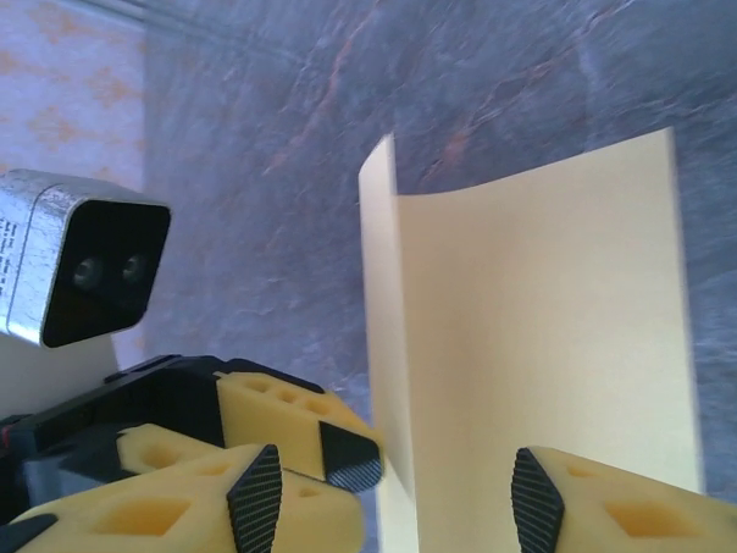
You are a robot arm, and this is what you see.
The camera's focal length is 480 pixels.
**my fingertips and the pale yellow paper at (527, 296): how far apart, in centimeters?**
10.3cm

